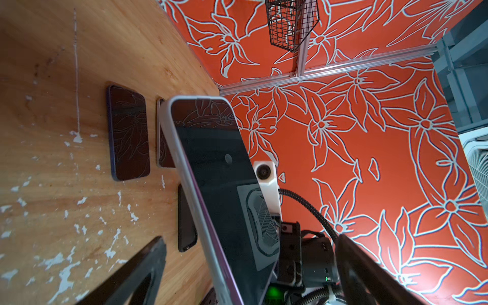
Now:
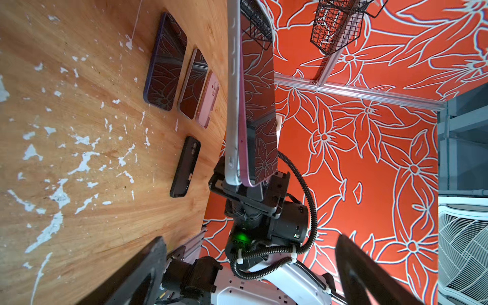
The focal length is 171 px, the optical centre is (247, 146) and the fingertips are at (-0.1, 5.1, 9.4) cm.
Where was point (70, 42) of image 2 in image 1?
[3, 176]
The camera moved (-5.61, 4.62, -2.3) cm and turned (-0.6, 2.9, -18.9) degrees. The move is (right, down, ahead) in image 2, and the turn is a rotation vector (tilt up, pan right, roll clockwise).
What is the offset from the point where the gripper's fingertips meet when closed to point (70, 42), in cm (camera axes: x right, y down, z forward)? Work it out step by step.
Match in image 1: (3, 176)
Lens distortion: small
Corrected for the turn = (3, 176) rotated by (0.6, -2.9, 18.9) degrees = (-21, 88)
Disparity in x = -21 − 70 = -91 px
Pixels from centre = -21 − 247 = -268 px
Depth = (focal length × move right − pixels from centre × move ahead) / disparity = (171 × (-5.61) − (-268) × (-2.3)) / (-91) = (-959.31 − 616.4) / (-91) = -1575.71 / (-91) = 17.3 cm
Right of the camera ≈ -18.0 cm
Down from the camera ≈ -9.8 cm
From the fingertips = (right, down, depth) − fingertips = (-18.0, -9.8, 17.3) − (-0.1, 5.1, 9.4) = (-17.9, -14.9, 7.9) cm
Between the fingers? no
